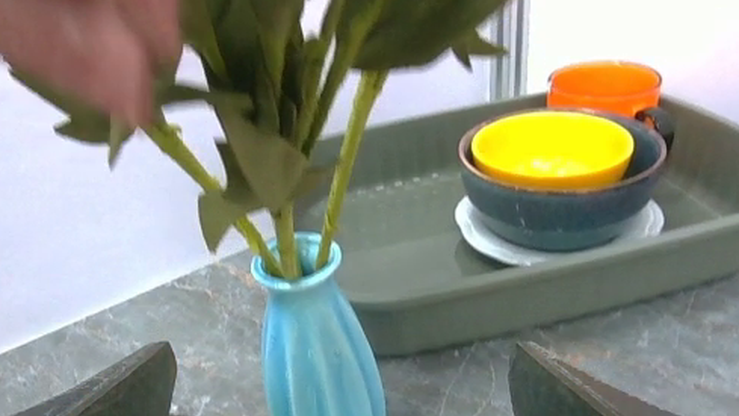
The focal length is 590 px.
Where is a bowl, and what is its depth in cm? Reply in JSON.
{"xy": [535, 149], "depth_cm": 46.3}
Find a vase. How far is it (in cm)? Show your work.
Pixel: (324, 383)
Edges: (263, 368), (369, 345)
Apparent size = √((369 - 263)² + (368 - 345)²) = 108 px
Actual size ≈ 5.0 cm
Depth = focal length · actual size / apparent size = 590 · 5.0 / 108 = 27.3 cm
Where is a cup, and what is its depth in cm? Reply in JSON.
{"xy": [621, 88], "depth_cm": 48.7}
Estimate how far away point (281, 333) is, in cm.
25.3
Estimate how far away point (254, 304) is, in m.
0.441
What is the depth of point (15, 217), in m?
0.462
